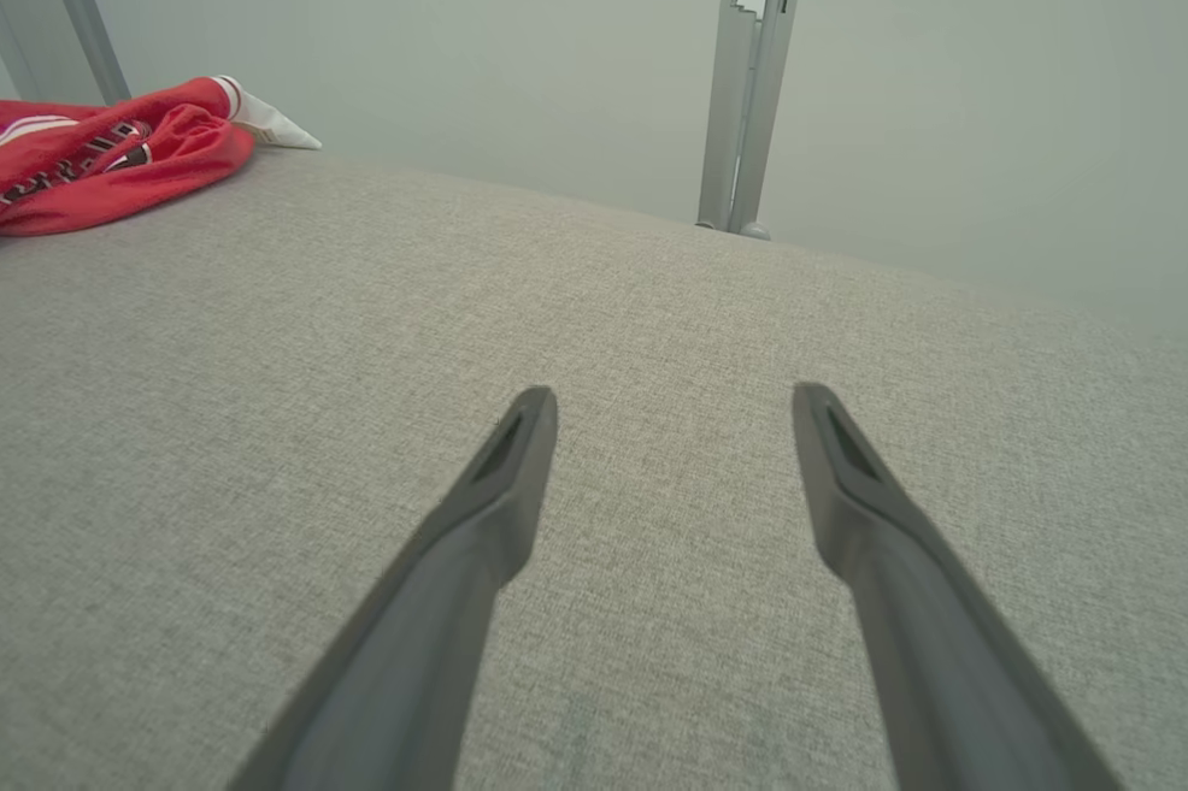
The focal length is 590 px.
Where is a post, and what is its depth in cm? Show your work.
Location: (750, 70)
Edge pixels: (712, 72), (782, 80)
Apparent size = √((782 − 712)² + (80 − 72)²) = 70 px
Physical size ≈ 6.8 cm
Distance = focal length × physical size / apparent size = 590 × 6.8 / 70 = 57.3 cm
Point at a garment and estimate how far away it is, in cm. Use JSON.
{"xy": [63, 158], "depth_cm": 32.0}
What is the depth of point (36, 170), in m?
0.308
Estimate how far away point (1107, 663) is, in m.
0.167
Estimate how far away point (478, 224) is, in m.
0.354
